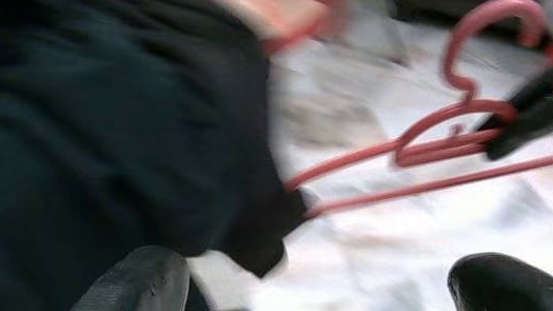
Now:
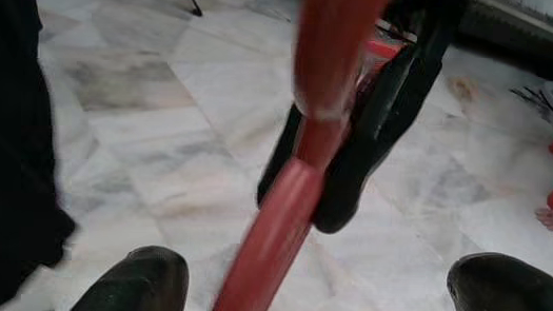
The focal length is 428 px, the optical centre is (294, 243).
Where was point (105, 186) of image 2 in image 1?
hidden
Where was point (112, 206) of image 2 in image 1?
[306, 229]
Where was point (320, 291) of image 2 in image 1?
out of view
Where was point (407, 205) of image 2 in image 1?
out of view
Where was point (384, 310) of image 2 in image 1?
out of view
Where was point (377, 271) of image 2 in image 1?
out of view
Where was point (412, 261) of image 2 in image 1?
out of view
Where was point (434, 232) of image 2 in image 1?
out of view
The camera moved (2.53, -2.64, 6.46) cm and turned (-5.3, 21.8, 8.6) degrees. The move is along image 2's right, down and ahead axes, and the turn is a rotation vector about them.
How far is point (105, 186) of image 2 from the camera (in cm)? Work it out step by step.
Same point in image 1: hidden, so can't triangulate
Estimated depth ≈ 107.0 cm
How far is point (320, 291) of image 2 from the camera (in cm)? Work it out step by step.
Same point in image 1: out of view, so can't triangulate
Estimated depth ≈ 99.1 cm
